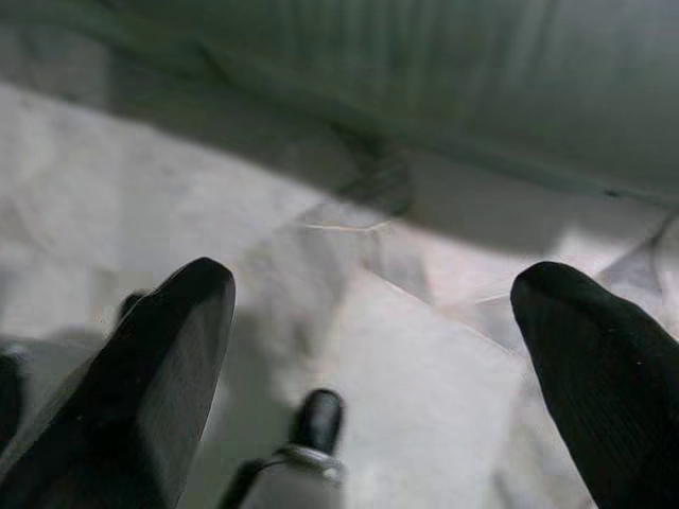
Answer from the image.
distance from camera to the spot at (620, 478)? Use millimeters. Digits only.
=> 67
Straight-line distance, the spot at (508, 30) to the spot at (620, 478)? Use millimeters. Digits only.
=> 252
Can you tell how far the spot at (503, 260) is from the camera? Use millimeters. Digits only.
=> 673
